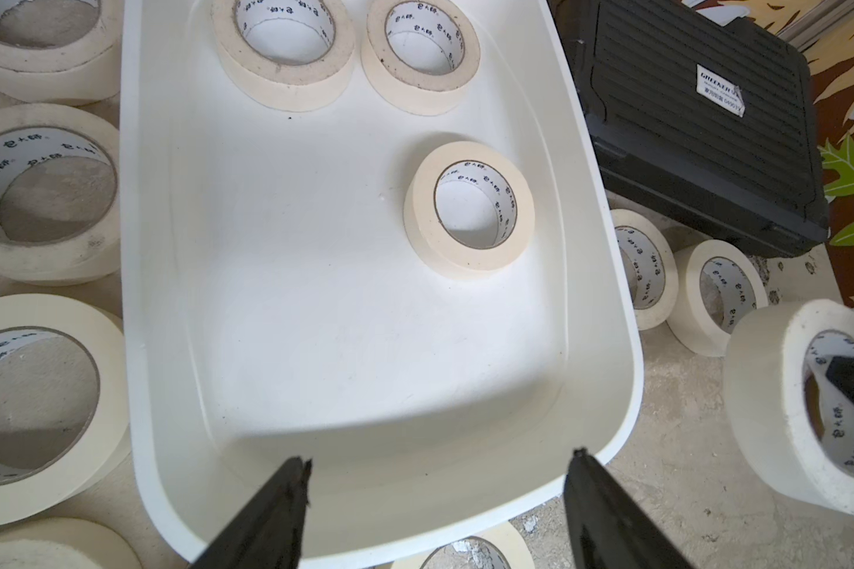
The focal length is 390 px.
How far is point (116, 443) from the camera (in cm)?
23.0
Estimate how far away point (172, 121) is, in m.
0.275
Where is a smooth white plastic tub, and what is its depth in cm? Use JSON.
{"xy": [303, 345], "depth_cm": 30.6}
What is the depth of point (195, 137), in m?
0.311
